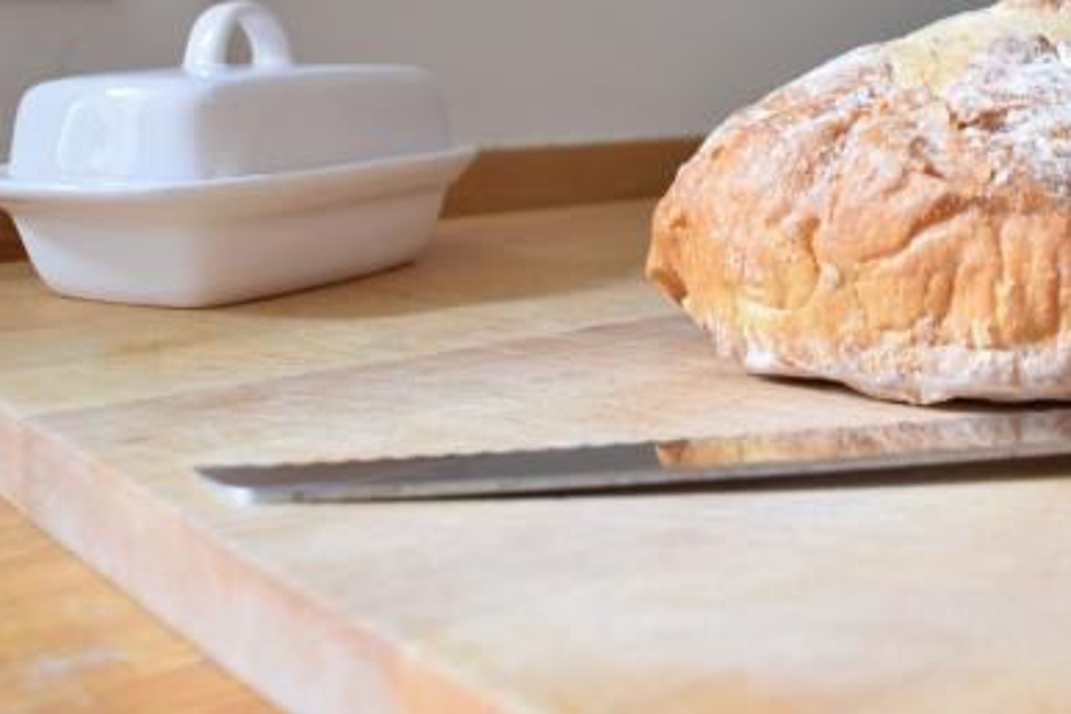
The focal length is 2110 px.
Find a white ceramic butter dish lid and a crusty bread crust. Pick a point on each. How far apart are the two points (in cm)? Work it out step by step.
White ceramic butter dish lid: pixel (222, 117), depth ≈ 67.0 cm
Crusty bread crust: pixel (1028, 217), depth ≈ 56.9 cm
Gap across the image ≈ 24.6 cm
Depth gap = 67.0 − 56.9 = 10.1 cm
Straight-line distance = √(gap across the image² + depth gap²) = √(24.6² + 10.1²) = 26.6 cm
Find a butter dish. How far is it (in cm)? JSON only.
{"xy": [225, 172], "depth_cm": 67.2}
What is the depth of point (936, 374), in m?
0.571
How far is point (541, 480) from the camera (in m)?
0.494
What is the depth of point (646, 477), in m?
0.496
